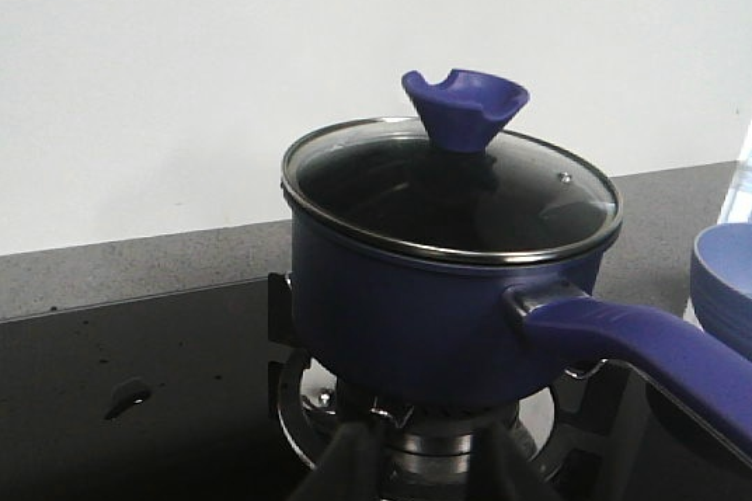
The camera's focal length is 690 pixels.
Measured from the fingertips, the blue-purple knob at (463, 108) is 21.4 centimeters away.
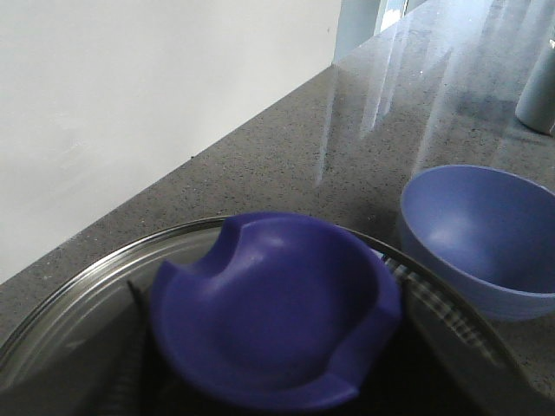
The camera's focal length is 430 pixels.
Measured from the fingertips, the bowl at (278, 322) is 1.1 centimeters away.
